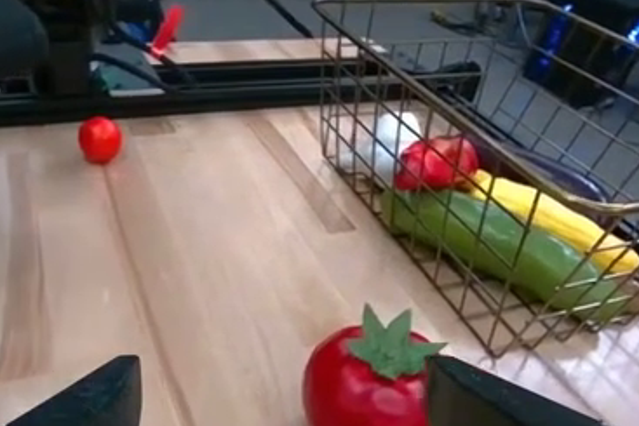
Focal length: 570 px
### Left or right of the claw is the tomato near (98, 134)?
Left.

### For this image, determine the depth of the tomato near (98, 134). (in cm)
43.4 cm.

